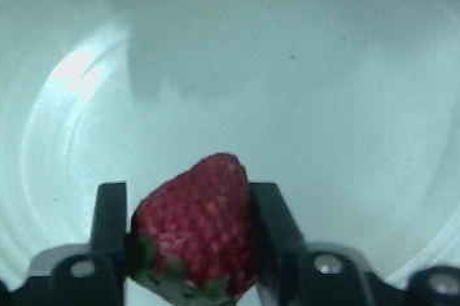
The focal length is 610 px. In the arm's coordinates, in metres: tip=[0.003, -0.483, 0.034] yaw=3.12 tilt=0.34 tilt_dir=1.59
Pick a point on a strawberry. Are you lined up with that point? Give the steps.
Strawberry: at (189, 240)
Going straight down, the gripper lands at: (190, 216)
Error right in the image ≈ -0.001 m
Error up in the image ≈ 0.016 m, ignoring height (the point only appears below the landing spot because of the viewpoint)
Image right, in the arm's axes = (cos(yaw), sin(yaw)) = (cos(3.12), sin(3.12)) = (-1.000, 0.022)
Image up, in the arm's axes = (-sin(yaw), cos(yaw)) = (-0.022, -1.000)
Move = error right × image right + error up × image up = -0.001 × (-1.000, 0.022) + 0.016 × (-0.022, -1.000) = (0.001, -0.016) m
Target = tip + move = (0.003, -0.483) + (0.001, -0.016) = (0.004, -0.499) m
Distance to move = √(0.001² + (-0.016)²) = 0.016 m
Lined up (within 0.02 m)? 0.016 < 0.02, so yes
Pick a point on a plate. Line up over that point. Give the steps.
Plate: at (341, 35)
Going straight down, the gripper lands at: (190, 216)
Error right in the image ≈ 0.042 m
Error up in the image ≈ 0.038 m
Image right, in the arm's axes = (cos(yaw), sin(yaw)) = (cos(3.12), sin(3.12)) = (-1.000, 0.022)
Image up, in the arm's axes = (-sin(yaw), cos(yaw)) = (-0.022, -1.000)
Move = error right × image right + error up × image up = 0.042 × (-1.000, 0.022) + 0.038 × (-0.022, -1.000) = (-0.043, -0.037) m
Target = tip + move = (0.003, -0.483) + (-0.043, -0.037) = (-0.040, -0.520) m
Distance to move = √((-0.043)² + (-0.037)²) = 0.057 m
Lined up already (within 0.02 m)? 0.057 ≥ 0.02, so no
